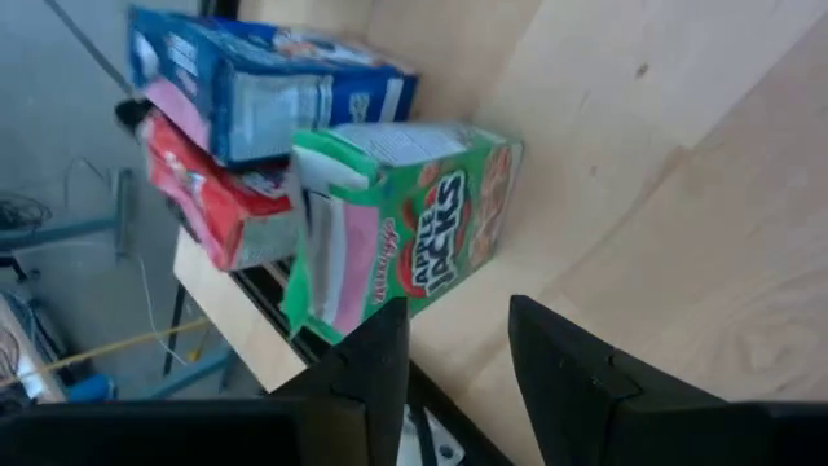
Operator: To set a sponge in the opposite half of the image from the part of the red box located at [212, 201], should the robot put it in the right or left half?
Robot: right
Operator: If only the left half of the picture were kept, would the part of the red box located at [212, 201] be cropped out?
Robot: no
